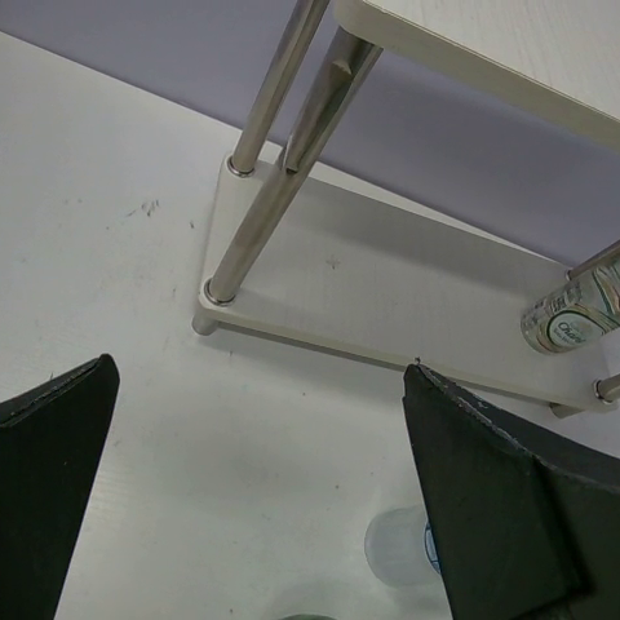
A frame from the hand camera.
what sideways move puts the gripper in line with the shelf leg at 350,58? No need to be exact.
39 millimetres to the right

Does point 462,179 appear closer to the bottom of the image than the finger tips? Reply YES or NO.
NO

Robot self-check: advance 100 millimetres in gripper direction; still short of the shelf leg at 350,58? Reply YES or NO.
YES

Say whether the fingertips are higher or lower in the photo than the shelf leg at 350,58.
lower

